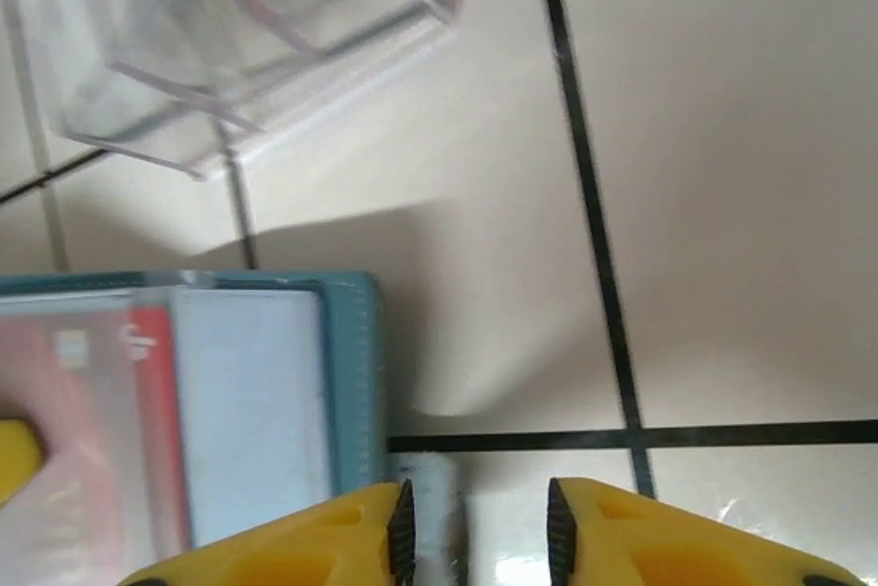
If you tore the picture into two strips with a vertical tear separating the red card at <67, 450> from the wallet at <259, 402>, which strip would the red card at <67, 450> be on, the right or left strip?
left

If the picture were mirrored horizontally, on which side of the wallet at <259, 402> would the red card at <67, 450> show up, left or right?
right

